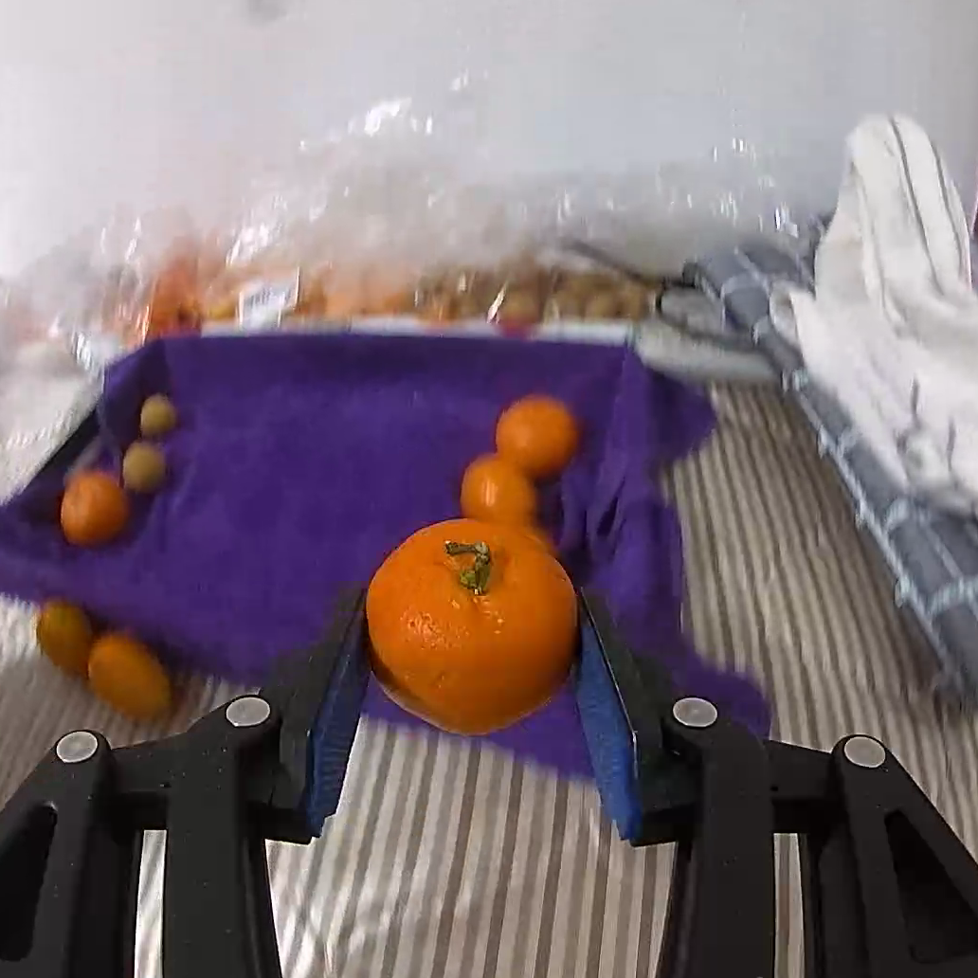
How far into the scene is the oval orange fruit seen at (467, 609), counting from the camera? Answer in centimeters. 9.6 cm
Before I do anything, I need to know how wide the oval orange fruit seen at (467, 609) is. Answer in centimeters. 3.8 cm
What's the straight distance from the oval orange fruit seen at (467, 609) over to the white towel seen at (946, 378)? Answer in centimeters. 24.5 cm
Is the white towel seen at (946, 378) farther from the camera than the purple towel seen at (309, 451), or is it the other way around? the purple towel
